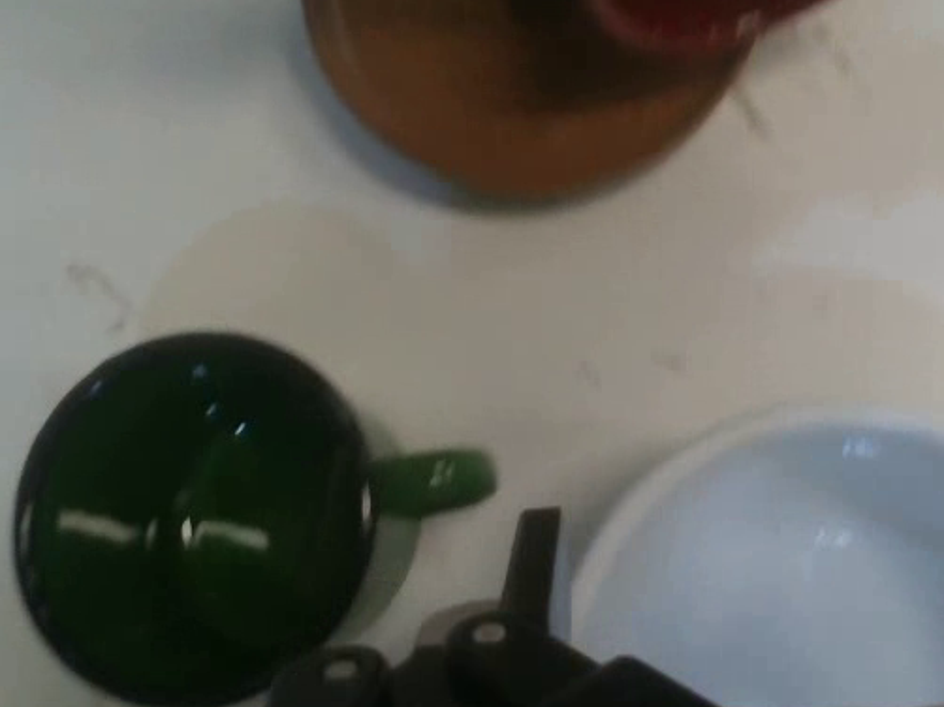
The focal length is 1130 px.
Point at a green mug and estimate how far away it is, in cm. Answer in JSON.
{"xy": [202, 495], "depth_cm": 34.6}
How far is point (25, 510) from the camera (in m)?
0.292
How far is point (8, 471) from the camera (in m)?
0.365
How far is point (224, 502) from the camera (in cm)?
34.6
